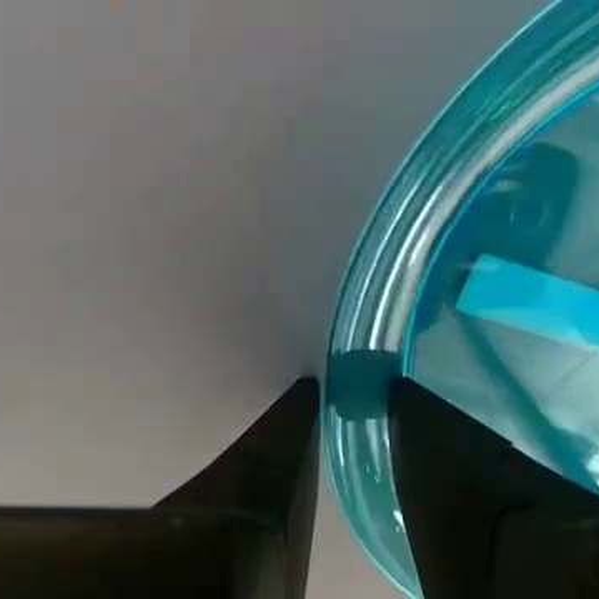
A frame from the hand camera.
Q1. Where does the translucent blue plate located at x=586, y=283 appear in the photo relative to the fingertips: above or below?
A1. The translucent blue plate located at x=586, y=283 appears above the fingertips in the photo.

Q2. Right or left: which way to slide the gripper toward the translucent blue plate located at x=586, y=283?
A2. Right!

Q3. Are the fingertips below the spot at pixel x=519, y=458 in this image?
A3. No.

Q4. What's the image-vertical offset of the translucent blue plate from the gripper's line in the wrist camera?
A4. You need 0.8 inches up.

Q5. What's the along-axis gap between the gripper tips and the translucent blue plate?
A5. 0.5 inches forward.

